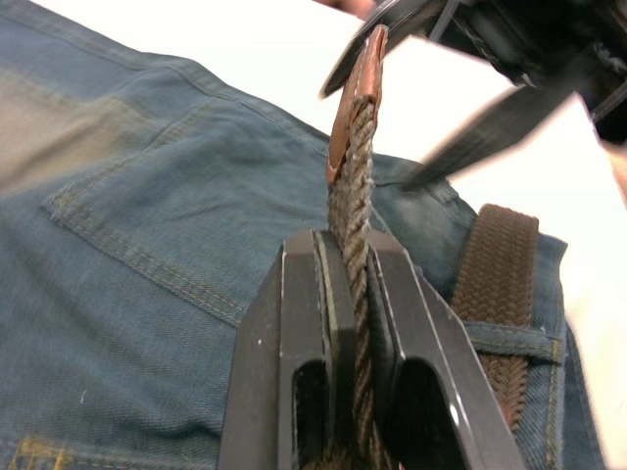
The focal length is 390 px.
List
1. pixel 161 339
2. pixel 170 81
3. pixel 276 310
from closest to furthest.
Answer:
pixel 276 310 < pixel 161 339 < pixel 170 81

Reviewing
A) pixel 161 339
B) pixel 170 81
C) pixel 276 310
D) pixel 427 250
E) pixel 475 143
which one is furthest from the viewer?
pixel 170 81

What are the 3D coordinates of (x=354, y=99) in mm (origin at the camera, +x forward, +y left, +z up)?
(84, -9, 29)

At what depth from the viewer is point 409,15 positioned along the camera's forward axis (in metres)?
0.124

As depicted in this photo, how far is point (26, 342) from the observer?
0.149m

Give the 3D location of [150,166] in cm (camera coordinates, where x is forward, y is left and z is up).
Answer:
(22.8, 9.5, 3.9)

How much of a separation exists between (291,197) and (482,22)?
145 millimetres

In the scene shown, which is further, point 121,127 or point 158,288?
point 121,127

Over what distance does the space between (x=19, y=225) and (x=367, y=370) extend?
0.615ft

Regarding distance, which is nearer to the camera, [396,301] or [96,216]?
[396,301]

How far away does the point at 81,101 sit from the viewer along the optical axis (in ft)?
0.885

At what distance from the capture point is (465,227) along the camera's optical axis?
9.38 inches

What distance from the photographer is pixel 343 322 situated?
0.062 m

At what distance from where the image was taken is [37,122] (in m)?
0.246

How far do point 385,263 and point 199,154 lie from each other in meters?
0.202

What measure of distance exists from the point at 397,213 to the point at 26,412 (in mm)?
201

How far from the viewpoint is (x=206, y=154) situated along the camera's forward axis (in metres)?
0.247

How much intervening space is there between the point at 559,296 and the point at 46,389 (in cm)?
24.7

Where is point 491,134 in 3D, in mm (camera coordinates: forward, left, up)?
(126, -59, 32)

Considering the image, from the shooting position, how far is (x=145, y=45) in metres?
0.338

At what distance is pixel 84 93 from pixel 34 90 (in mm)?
33

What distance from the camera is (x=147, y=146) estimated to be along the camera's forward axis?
242 mm

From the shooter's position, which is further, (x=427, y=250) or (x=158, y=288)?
(x=427, y=250)
